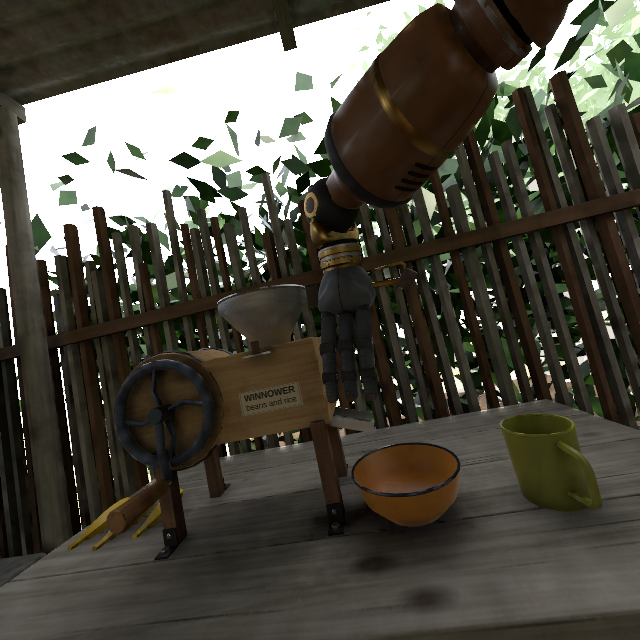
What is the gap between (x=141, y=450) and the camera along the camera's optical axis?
487 millimetres

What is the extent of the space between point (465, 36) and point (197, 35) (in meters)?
1.296

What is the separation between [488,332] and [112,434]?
145.5 cm

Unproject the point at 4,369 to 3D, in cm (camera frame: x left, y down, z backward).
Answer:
(133.4, 20.9, -117.1)

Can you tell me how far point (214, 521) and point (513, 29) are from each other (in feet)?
2.448

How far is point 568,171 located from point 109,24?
1.653m

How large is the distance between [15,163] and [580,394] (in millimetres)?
2217

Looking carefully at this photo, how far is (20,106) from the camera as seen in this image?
3.827ft

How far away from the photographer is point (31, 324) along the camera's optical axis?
1.020 meters

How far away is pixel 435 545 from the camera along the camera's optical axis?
1.171ft

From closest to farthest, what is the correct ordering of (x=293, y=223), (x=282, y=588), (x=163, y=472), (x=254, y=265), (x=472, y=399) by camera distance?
(x=282, y=588), (x=163, y=472), (x=472, y=399), (x=254, y=265), (x=293, y=223)

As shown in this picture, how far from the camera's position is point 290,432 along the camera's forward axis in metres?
1.009

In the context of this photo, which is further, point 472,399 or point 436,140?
point 472,399

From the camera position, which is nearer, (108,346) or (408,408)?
(408,408)

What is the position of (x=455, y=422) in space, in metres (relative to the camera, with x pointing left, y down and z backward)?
(-0.367, 0.278, -0.751)

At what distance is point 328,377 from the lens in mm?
327

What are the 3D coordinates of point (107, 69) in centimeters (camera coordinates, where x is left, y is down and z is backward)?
(84.7, -99.8, -110.4)

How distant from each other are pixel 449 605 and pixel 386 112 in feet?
1.543

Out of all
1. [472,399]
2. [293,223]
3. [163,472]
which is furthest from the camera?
[293,223]

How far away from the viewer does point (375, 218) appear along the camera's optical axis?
6.567 feet

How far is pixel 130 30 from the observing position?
3.246ft

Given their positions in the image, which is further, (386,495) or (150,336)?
(150,336)

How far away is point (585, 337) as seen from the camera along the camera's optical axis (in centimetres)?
90.0
